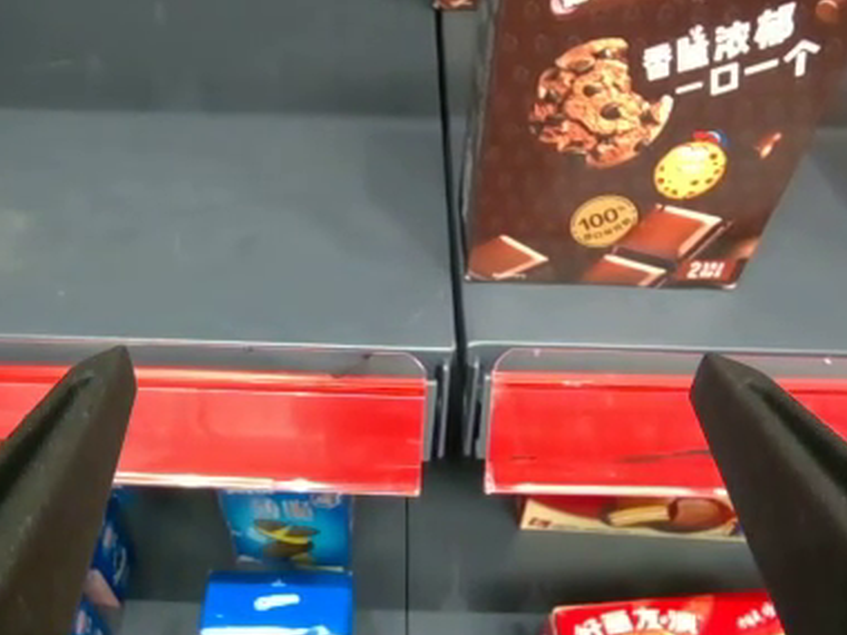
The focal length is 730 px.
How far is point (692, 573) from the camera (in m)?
0.575
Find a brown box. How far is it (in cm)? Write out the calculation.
Location: (654, 94)
Edge pixels: (471, 141), (807, 141)
Span in the image = 807 − 471 = 336 px
True span ≈ 8.9 cm
Distance = focal length × true span ÷ span in the image = 730 × 8.9 ÷ 336 = 19.3 cm
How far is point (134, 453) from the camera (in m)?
0.229
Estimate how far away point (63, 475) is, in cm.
9.3
